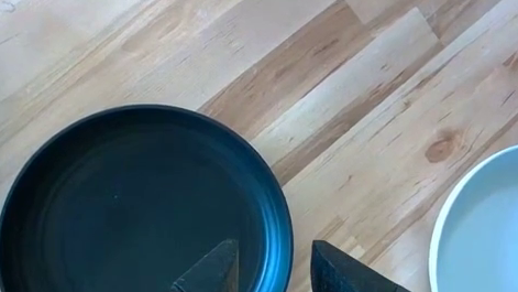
The z-distance from the camera to the black plate located at (147,185) is 26 centimetres.
The lateral offset of the black plate located at (147,185) from the gripper fingertips is 8 centimetres to the left.
